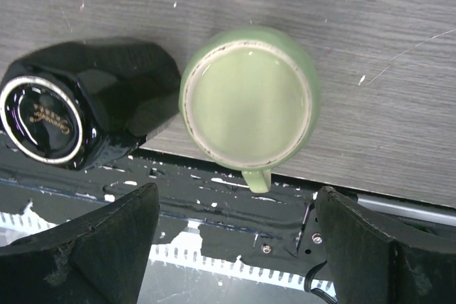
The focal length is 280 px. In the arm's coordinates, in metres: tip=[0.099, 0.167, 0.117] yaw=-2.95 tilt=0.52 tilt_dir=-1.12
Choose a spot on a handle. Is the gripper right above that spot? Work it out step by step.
Handle: pixel (258, 177)
Spot straight below the gripper: (243, 173)
Gap right in the image ~ 0.008 m
Gap up in the image ~ -0.013 m
Image right, in the arm's axes = (cos(yaw), sin(yaw)) = (cos(-2.95), sin(-2.95)) = (-0.982, -0.190)
Image up, in the arm's axes = (-sin(yaw), cos(yaw)) = (0.190, -0.982)
Move = gap right * image right + gap up * image up = 0.008 * (-0.982, -0.190) + (-0.013) * (0.190, -0.982) = (-0.010, 0.011) m
Goal = tip + move = (0.099, 0.167) + (-0.010, 0.011) = (0.089, 0.178) m
Distance to move = sqrt((-0.010)**2 + 0.011**2) = 0.015 m
Lined up (within 0.02 m)? 0.015 < 0.02, so yes
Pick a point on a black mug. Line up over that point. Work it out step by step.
Black mug: pixel (86, 100)
Spot straight below the gripper: (243, 173)
Gap right in the image ~ -0.077 m
Gap up in the image ~ 0.046 m
Image right, in the arm's axes = (cos(yaw), sin(yaw)) = (cos(-2.95), sin(-2.95)) = (-0.982, -0.190)
Image up, in the arm's axes = (-sin(yaw), cos(yaw)) = (0.190, -0.982)
Move = gap right * image right + gap up * image up = -0.077 * (-0.982, -0.190) + 0.046 * (0.190, -0.982) = (0.084, -0.031) m
Goal = tip + move = (0.099, 0.167) + (0.084, -0.031) = (0.183, 0.136) m
Distance to move = sqrt(0.084**2 + (-0.031)**2) = 0.090 m
Lined up to begin with (within 0.02 m)? 0.090 >= 0.02, so no
